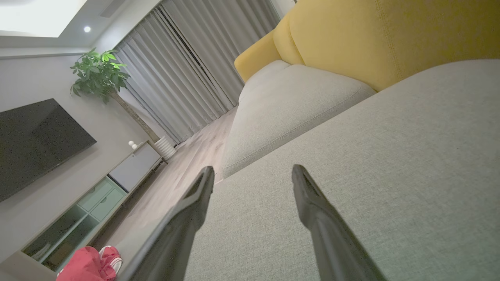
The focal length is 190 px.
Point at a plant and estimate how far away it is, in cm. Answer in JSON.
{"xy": [97, 72], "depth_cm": 265.1}
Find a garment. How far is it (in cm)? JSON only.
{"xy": [91, 265], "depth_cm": 38.2}
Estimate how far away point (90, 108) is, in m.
2.78
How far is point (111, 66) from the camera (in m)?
2.88
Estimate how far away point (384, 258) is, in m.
0.16
